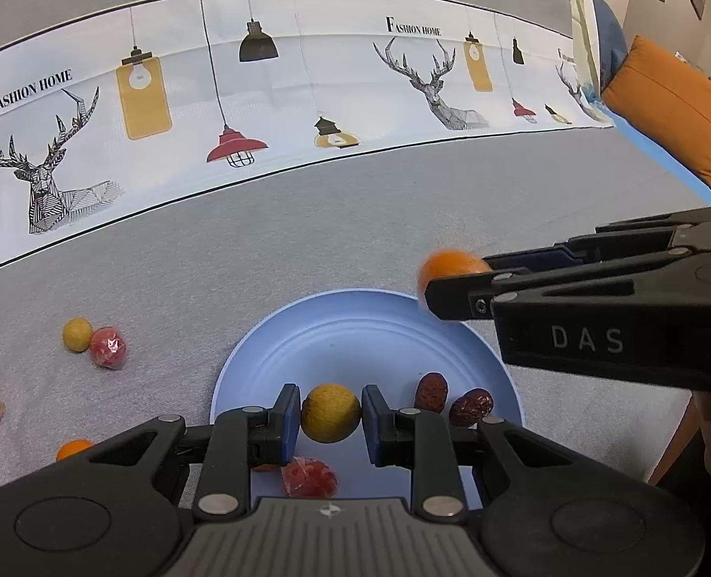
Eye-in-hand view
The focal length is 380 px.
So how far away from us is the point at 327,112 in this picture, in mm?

516 mm

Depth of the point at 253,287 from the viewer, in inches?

12.2 in

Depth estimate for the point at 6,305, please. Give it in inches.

9.8 in

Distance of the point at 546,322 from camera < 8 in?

Yes

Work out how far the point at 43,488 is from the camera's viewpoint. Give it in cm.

4.7 cm

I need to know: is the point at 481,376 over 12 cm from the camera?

Yes

